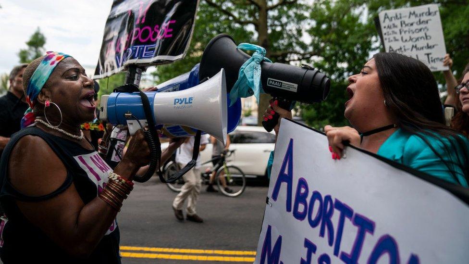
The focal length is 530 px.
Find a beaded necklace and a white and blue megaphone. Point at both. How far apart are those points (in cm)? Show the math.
Beaded necklace: at (60, 130), depth: about 135.6 cm
White and blue megaphone: at (178, 107), depth: about 136.0 cm
Gap across the image: about 30.6 cm
Depth gap = 136.0 - 135.6 = 0.4 cm
Distance = sqrt(gap across the image^2 + depth gap^2) = sqrt(30.6^2 + 0.4^2) = 30.6 cm
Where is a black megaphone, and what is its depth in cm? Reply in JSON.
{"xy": [271, 75], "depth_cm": 135.1}
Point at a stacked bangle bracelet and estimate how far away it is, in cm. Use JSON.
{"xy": [116, 191], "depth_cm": 128.6}
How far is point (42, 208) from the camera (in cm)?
121.8
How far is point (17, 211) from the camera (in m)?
1.26
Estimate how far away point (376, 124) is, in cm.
125.7
